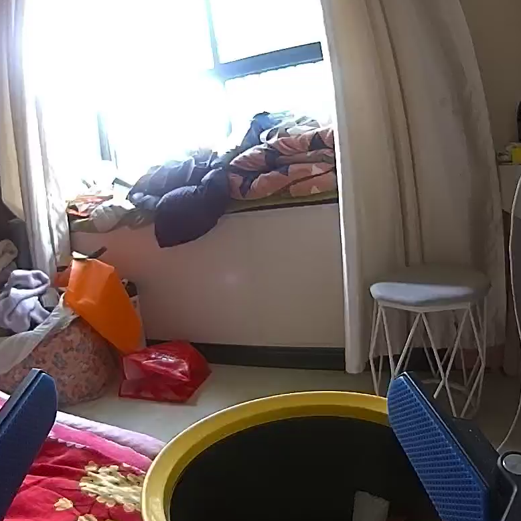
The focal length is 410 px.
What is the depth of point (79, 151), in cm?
220.5
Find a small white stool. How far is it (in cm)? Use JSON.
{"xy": [424, 289], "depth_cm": 95.7}
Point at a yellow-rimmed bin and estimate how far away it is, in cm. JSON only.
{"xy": [268, 473], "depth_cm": 39.8}
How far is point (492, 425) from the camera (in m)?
0.935
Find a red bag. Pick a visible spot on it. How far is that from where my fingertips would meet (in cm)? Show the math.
Where the fingertips would meet: at (226, 375), depth ≈ 12.9 cm
Red bag: at (167, 371), depth ≈ 153.8 cm
Ahead = object depth - fingertip depth = 153.8 - 12.9 = 140.9 cm
Right of the fingertips ≈ -21.5 cm
Down from the fingertips ≈ 38.5 cm
Total distance = √(ahead² + right² + down²) = √(140.9² + (-21.5)² + 38.5²) = 147.6 cm
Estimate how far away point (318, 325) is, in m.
1.534
